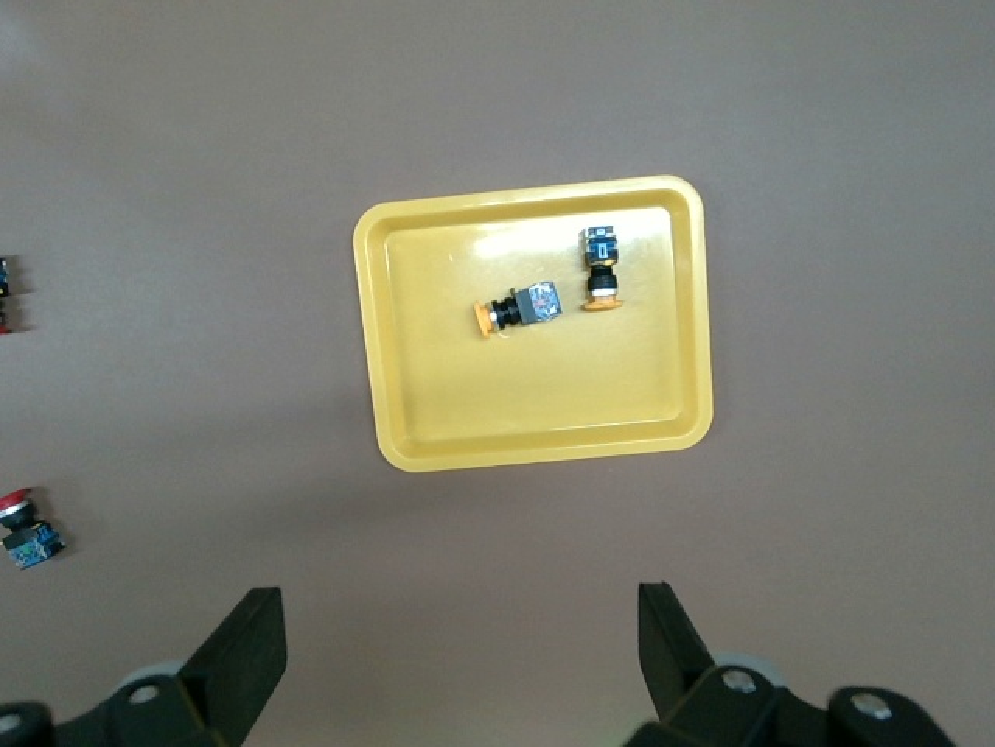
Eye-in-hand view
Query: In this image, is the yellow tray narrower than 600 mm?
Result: Yes
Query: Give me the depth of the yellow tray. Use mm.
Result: Approx. 614 mm
